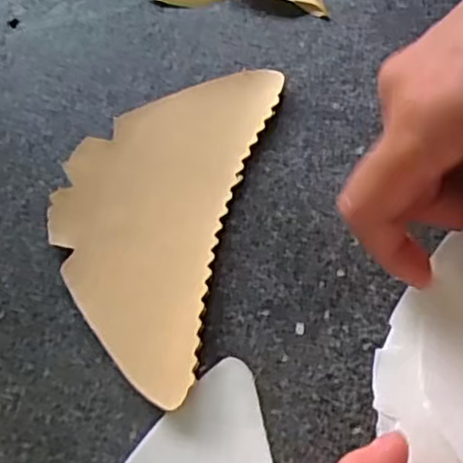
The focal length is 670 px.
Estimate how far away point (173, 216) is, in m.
0.275
